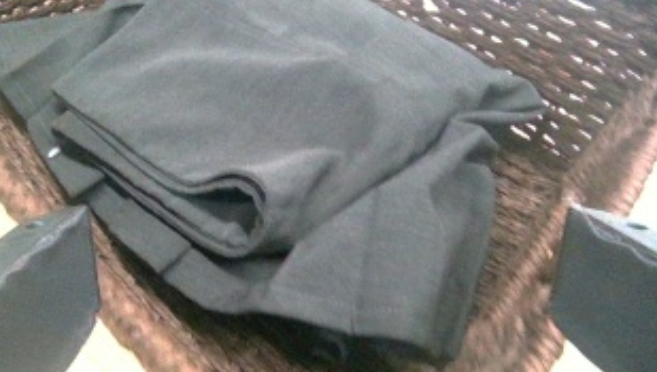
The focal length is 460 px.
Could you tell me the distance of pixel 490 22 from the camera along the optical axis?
0.285m

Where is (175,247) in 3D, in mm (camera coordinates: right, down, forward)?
(-77, 31, 224)

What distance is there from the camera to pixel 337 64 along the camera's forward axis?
273 mm

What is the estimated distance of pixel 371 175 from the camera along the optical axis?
23.6 centimetres

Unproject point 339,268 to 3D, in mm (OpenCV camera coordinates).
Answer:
(4, 34, 193)

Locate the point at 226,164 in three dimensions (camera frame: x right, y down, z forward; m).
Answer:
(-0.056, -0.012, 0.248)

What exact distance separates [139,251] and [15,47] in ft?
0.569

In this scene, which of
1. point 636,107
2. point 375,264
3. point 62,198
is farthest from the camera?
point 62,198

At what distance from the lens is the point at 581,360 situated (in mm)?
247

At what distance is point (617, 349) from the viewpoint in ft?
0.254

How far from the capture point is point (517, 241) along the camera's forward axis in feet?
0.893

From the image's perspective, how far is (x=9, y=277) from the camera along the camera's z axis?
5.8cm

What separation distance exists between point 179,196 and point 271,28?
0.429ft

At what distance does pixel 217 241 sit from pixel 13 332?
0.158 meters

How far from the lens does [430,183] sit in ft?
0.697

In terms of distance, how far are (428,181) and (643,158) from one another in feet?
0.253

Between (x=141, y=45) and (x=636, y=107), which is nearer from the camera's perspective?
(x=636, y=107)

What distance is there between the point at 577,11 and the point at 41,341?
279mm

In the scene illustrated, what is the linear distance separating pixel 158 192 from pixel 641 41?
0.254m

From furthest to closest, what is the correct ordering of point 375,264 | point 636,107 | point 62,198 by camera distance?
point 62,198 > point 636,107 > point 375,264

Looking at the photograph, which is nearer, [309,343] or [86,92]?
[309,343]

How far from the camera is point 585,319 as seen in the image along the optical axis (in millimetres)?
84

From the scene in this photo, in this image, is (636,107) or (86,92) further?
(86,92)
